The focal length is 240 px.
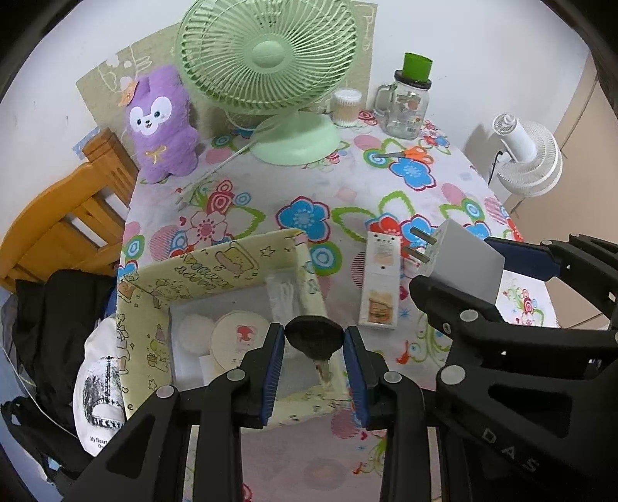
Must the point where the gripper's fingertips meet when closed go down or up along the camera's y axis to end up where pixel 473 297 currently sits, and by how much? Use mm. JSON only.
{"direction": "up", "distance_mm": 23}

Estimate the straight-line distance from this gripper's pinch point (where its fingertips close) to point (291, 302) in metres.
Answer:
0.10

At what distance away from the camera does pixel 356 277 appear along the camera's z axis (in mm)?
294

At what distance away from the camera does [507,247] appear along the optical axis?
0.344ft

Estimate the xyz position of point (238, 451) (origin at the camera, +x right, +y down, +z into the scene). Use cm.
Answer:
(-2.0, 5.0, 4.9)

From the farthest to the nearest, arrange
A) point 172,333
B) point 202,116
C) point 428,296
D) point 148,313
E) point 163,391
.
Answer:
point 202,116, point 172,333, point 148,313, point 428,296, point 163,391

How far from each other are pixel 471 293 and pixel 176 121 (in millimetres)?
461

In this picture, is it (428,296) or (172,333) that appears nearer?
(428,296)

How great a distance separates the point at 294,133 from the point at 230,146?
13.9 cm

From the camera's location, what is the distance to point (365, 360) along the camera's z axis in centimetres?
8.9

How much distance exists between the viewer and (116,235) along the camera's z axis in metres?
0.52

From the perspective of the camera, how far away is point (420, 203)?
0.34 m

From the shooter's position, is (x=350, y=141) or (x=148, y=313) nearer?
(x=148, y=313)

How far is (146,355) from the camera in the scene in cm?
19.3

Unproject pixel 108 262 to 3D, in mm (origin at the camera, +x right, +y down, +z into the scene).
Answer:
(-691, -25, 589)

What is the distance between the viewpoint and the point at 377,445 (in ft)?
0.68

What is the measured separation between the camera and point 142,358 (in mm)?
184

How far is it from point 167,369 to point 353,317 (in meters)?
0.23

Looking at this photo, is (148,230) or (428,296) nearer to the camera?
(428,296)

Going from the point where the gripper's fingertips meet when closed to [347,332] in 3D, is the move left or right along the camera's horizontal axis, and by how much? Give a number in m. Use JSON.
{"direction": "right", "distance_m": 0.018}

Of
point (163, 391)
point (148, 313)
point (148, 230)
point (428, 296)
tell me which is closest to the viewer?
point (163, 391)

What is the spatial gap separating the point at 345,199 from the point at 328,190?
3.1 cm

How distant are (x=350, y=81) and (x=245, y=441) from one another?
663 millimetres

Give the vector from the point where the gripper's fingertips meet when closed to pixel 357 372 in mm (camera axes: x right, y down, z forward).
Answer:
(18, 6, -44)

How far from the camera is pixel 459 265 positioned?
0.10m

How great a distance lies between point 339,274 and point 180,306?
0.21 metres

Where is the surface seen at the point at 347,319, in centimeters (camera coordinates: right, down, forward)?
(4.2, 5.8, 27.2)
